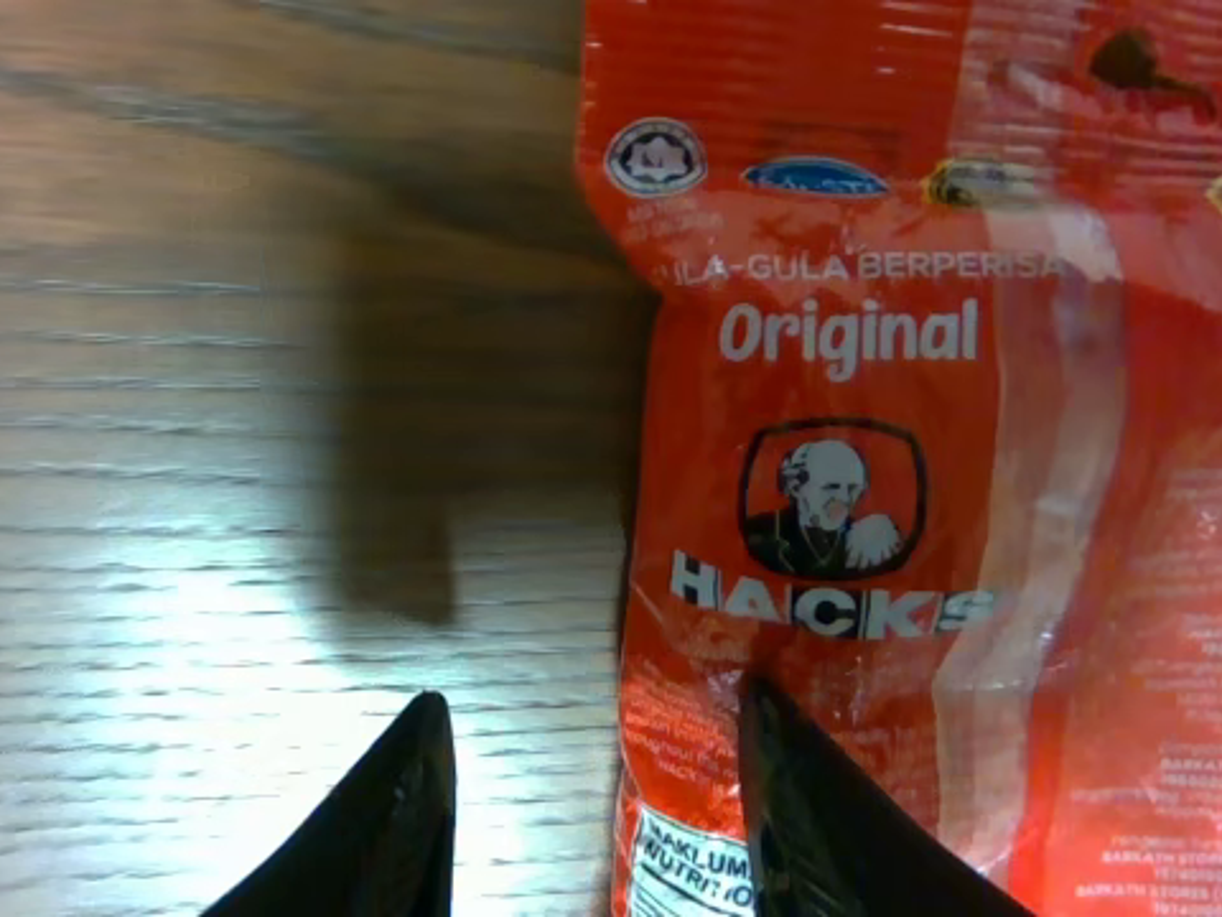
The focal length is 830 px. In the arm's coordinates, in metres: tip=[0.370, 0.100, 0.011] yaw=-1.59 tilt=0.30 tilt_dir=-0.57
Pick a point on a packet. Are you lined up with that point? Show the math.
Packet: at (1006, 220)
Going straight down, the gripper lands at: (552, 677)
Error right in the image ≈ 0.054 m
Error up in the image ≈ 0.061 m
Image right, in the arm's axes = (cos(yaw), sin(yaw)) = (cos(-1.59), sin(-1.59)) = (-0.019, -1.000)
Image up, in the arm's axes = (-sin(yaw), cos(yaw)) = (1.000, -0.019)
Move = error right × image right + error up × image up = 0.054 × (-0.019, -1.000) + 0.061 × (1.000, -0.019) = (0.060, -0.055) m
New position = tip + move = (0.370, 0.100) + (0.060, -0.055) = (0.430, 0.045) m
Distance to move = √(0.060² + (-0.055)²) = 0.081 m
Lined up (within 0.02 m)? 0.081 ≥ 0.02, so no
